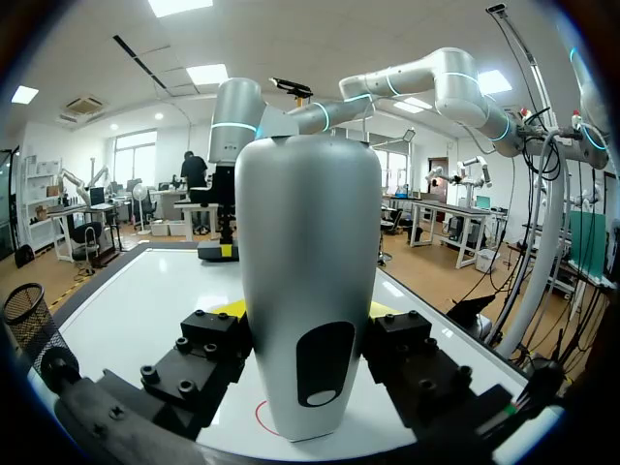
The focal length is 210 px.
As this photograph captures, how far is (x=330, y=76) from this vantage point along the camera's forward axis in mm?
2538

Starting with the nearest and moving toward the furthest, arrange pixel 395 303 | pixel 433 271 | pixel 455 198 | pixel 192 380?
pixel 192 380 < pixel 395 303 < pixel 433 271 < pixel 455 198

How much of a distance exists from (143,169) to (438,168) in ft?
22.293

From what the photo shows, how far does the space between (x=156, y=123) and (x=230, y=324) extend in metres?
5.749

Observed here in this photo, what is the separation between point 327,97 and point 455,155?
3969mm

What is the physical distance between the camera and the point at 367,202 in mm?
69

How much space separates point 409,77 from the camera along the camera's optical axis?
0.387 metres

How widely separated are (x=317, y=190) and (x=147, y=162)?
6.144 m

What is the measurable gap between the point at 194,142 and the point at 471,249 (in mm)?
6179

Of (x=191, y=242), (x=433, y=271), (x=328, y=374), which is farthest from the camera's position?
(x=433, y=271)

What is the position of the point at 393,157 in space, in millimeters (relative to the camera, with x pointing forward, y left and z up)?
(5279, -2433, 1982)

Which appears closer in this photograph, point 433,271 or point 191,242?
point 191,242

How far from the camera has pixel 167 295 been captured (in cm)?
26.3

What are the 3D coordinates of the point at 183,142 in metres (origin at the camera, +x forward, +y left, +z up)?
(4.218, 3.205, 2.144)

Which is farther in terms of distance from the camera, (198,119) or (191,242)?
(198,119)

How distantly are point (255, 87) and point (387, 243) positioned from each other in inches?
130.60

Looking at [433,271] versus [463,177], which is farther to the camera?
[463,177]

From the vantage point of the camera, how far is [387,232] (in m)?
3.928

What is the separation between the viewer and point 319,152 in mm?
61

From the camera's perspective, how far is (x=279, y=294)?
6.8cm

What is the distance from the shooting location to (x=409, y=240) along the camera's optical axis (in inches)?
130.69

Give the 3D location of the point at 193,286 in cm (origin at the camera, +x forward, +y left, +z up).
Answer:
(30.6, 20.2, -10.4)

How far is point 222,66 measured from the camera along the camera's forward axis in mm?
2006
